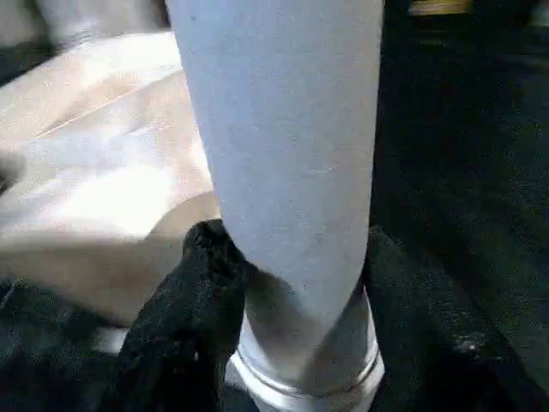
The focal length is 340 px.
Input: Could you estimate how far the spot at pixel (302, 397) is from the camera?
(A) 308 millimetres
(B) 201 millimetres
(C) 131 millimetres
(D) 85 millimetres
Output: (D) 85 millimetres
